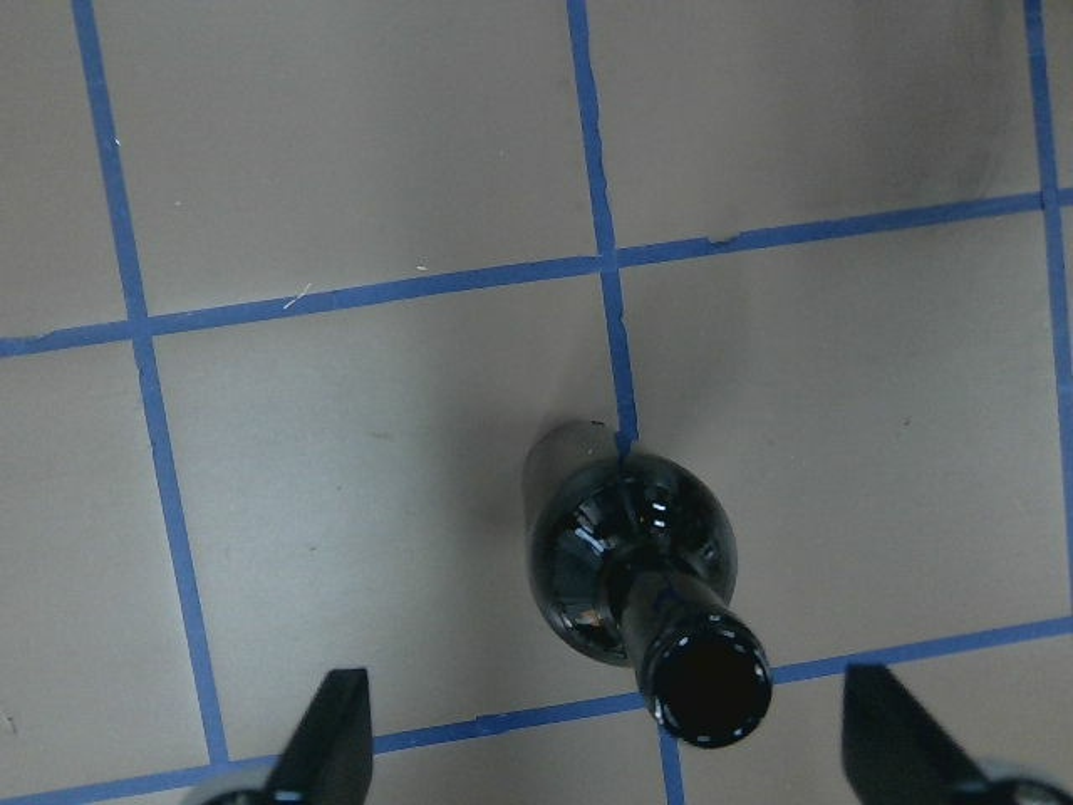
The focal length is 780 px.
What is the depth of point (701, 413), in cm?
41.5
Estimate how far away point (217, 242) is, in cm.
39.1
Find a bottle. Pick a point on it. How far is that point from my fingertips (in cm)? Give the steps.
Where the fingertips would meet: pixel (600, 683), depth ≈ 16.0 cm
Bottle: pixel (631, 537), depth ≈ 24.0 cm
Ahead = object depth - fingertip depth = 24.0 - 16.0 = 8.0 cm
Right of the fingertips ≈ 1.5 cm
Down from the fingertips ≈ -1.6 cm
Distance = √(ahead² + right² + down²) = √(8.0² + 1.5² + (-1.6)²) = 8.3 cm
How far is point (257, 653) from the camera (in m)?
0.410
